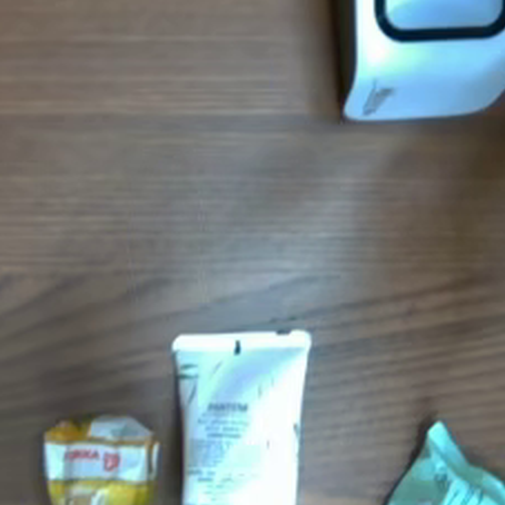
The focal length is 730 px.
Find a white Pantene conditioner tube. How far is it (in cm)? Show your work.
Position in the image: (241, 372)
Endpoints: (183, 503), (294, 503)
Apparent size = 294 - 183 = 111 px
True size: about 5.7 cm
Distance = focal length * true size / apparent size = 730 * 5.7 / 111 = 37.5 cm
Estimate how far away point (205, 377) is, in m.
0.378
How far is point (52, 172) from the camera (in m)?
0.400
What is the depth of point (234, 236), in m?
0.409
